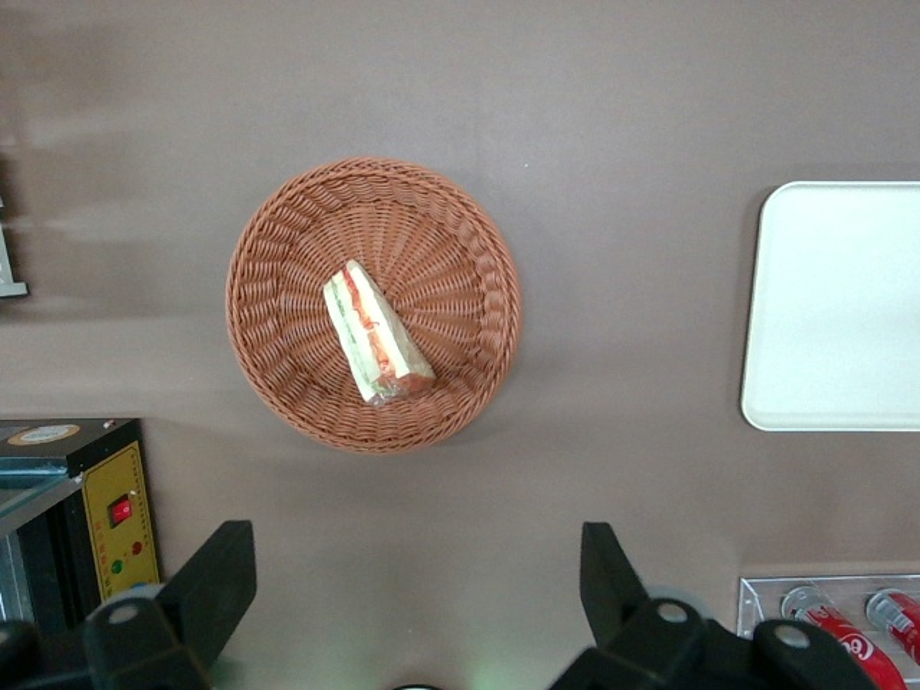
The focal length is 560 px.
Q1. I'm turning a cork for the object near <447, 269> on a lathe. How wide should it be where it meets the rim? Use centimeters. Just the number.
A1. 27.4

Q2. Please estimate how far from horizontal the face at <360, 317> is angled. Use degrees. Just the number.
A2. 41

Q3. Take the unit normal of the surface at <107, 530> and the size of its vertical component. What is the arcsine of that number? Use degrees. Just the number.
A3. 1

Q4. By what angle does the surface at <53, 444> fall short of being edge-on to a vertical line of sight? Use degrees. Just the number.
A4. 0

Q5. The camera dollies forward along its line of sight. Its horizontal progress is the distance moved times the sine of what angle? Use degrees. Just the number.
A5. 11

